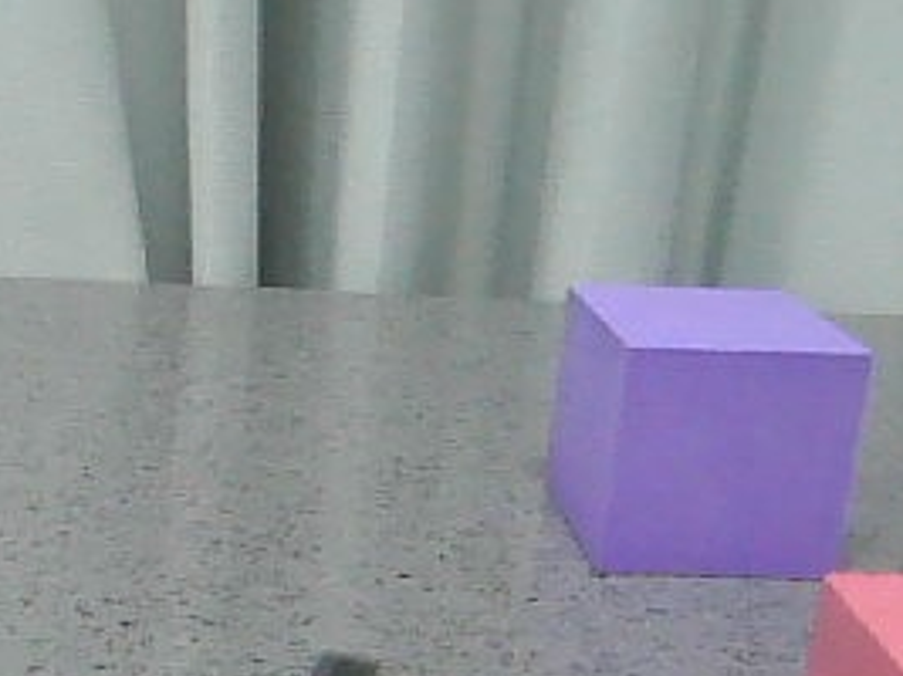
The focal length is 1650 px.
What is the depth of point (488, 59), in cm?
67.9
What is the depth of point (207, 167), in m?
0.655
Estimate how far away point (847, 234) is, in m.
0.684
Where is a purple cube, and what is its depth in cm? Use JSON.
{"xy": [711, 400], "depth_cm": 40.0}
